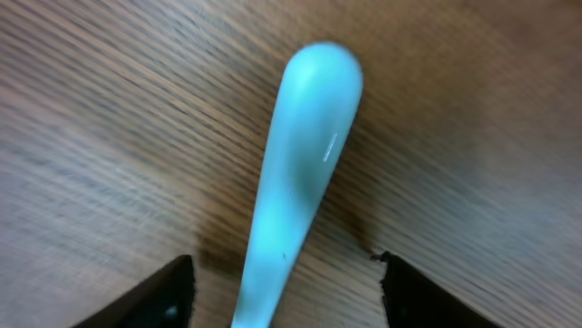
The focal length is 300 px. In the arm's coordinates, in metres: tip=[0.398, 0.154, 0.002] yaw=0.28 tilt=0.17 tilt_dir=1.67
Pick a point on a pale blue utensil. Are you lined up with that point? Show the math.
Pale blue utensil: pixel (320, 90)
Going straight down, the gripper lands at: (288, 258)
Error right in the image ~ 0.009 m
Error up in the image ~ 0.056 m
Image right, in the arm's axes = (cos(yaw), sin(yaw)) = (cos(0.28), sin(0.28)) = (0.961, 0.276)
Image up, in the arm's axes = (-sin(yaw), cos(yaw)) = (-0.276, 0.961)
Move = error right * image right + error up * image up = 0.009 * (0.961, 0.276) + 0.056 * (-0.276, 0.961) = (-0.007, 0.056) m
Goal = tip + move = (0.398, 0.154) + (-0.007, 0.056) = (0.391, 0.210) m
Length of the move = sqrt((-0.007)**2 + 0.056**2) = 0.056 m
Lined up (within 0.02 m)? 0.056 >= 0.02, so no
